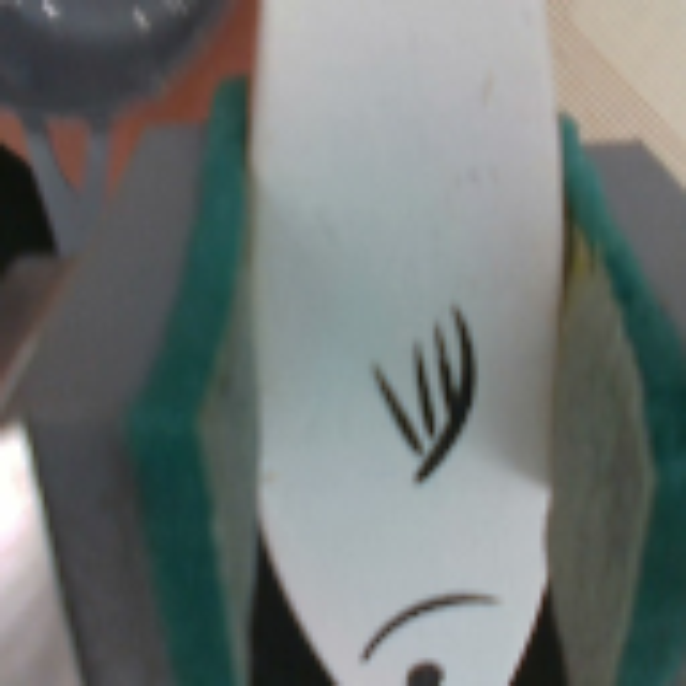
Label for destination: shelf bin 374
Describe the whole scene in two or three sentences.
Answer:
A white object that narrows toward the bottom fills the middle of the view, with grey and teal parts on both sides. Behind it, a shiny dark grey round item sits at the upper left over a reddish-brown surface. A beige textured surface is visible at the upper right.
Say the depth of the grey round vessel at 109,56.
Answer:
It's 206 mm away.
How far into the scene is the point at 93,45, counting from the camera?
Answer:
Around 206 mm.
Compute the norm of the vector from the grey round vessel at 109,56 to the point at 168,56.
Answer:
Somewhere around 20 mm.
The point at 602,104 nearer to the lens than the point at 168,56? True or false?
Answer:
False
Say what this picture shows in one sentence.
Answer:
A close-up of a white object with black drawn lines on it, between grey parts edged in teal, with a shiny dark grey round item in the background.
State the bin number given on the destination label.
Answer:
The destination is bin 374.
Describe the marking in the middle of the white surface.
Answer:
Black curved, branching strokes
